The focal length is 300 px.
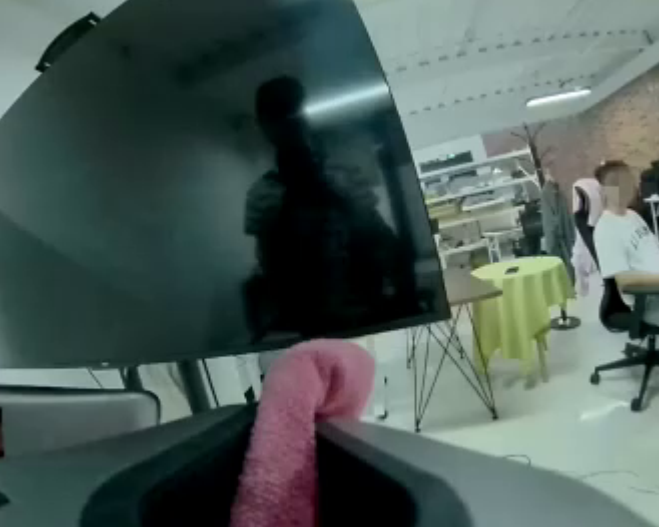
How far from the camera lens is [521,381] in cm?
176.9

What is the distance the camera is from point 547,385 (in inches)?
64.30

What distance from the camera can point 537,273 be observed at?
66.90 inches

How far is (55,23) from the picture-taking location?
3.098 feet

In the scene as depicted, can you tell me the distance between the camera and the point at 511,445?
50.58 inches
